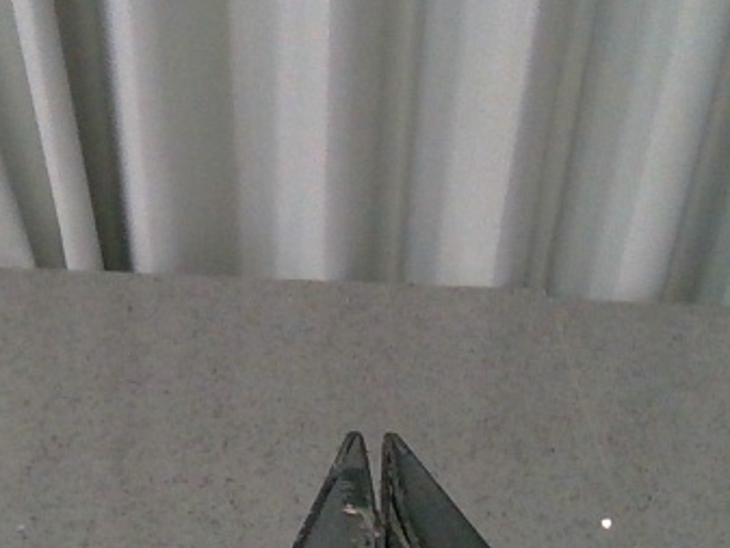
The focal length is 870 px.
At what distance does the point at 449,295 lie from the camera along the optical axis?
0.677 metres

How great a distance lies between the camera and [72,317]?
2.046 feet

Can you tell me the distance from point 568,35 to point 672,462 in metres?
0.301

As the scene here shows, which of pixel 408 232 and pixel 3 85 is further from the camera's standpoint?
pixel 408 232

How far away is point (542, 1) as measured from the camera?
58.9cm

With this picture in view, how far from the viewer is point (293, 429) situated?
0.529 m

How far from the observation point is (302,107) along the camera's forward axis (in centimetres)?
63.7

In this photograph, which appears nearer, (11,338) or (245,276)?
(11,338)

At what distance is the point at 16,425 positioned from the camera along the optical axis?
52.1 centimetres

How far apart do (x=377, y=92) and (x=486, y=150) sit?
0.299 ft

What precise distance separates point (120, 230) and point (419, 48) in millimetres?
284

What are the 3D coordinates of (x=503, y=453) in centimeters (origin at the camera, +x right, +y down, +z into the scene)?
(8.1, 10.6, 52.2)

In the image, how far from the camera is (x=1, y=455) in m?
0.498

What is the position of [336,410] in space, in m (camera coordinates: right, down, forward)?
(-0.019, 0.086, 0.548)

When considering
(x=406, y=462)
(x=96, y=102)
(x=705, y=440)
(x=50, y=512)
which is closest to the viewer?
(x=406, y=462)

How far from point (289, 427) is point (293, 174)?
22.1cm

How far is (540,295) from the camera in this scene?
0.683 meters

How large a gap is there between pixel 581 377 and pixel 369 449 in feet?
1.706

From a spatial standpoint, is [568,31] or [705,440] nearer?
[705,440]

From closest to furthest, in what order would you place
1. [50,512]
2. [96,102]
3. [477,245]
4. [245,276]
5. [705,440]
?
1. [50,512]
2. [705,440]
3. [96,102]
4. [477,245]
5. [245,276]

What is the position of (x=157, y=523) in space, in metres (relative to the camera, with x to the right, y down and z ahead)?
(-0.113, 0.135, 0.460)

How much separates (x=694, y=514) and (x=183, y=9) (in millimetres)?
461

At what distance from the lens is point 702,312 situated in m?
0.671
